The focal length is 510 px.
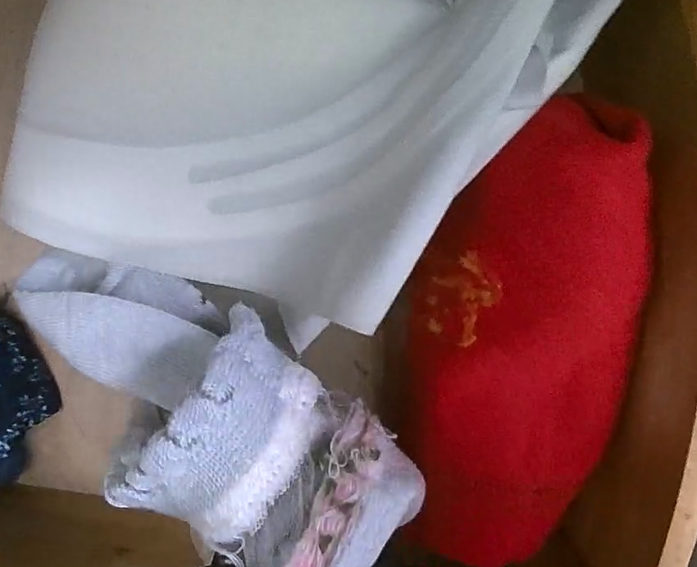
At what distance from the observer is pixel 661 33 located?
11.3cm

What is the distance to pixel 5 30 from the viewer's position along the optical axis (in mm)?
145

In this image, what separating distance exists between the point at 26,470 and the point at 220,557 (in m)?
0.112

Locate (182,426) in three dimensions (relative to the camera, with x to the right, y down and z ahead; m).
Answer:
(-0.032, 0.027, 0.090)

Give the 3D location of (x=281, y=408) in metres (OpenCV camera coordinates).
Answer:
(-0.013, 0.024, 0.096)

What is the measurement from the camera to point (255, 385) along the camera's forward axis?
95mm

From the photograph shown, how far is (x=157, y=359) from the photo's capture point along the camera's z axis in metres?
0.108

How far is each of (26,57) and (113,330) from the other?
4.73 inches

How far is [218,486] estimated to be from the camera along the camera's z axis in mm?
89

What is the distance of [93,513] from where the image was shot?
0.468 ft

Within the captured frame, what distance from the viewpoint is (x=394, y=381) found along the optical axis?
0.143m

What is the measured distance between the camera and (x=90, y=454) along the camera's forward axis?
0.147 m

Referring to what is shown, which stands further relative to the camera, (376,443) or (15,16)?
(15,16)

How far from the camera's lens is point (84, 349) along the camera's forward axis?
10.8 centimetres

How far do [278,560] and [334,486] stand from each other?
0.72 inches

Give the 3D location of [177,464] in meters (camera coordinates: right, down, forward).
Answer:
(-0.033, 0.034, 0.089)

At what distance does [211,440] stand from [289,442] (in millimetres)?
15

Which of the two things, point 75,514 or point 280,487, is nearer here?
point 280,487

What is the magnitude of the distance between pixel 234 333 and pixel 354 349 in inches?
2.06

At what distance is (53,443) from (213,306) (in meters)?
0.091

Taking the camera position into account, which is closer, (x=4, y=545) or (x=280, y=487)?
(x=280, y=487)
